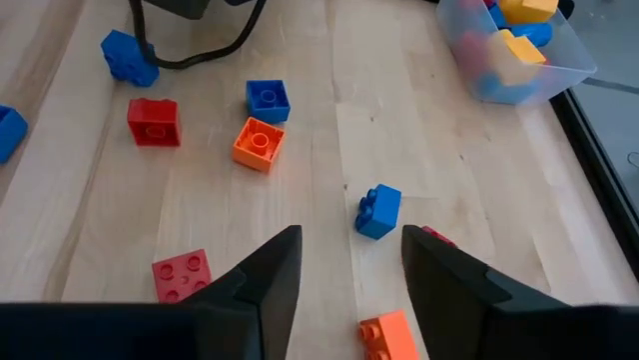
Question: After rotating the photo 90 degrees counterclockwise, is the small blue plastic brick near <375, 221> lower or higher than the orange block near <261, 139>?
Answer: higher

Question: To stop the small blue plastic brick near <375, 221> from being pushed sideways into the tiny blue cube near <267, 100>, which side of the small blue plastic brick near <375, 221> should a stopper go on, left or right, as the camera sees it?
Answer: left

